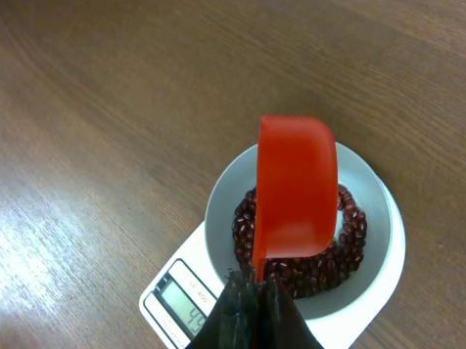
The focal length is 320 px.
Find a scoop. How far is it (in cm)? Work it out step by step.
Position in the image: (297, 154)
Edges: (256, 198), (336, 202)
Size in pixels = √((336 - 256)² + (202 - 198)²) = 80 px
Real size ≈ 2.7 cm
Distance from the camera = focal length · real size / size in pixels = 320 · 2.7 / 80 = 10.8 cm
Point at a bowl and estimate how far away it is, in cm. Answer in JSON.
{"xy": [357, 177], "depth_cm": 21.7}
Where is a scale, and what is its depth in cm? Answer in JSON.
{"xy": [181, 293], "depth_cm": 27.2}
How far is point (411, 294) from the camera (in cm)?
24.9
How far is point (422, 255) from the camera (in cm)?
25.6
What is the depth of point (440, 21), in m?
0.319
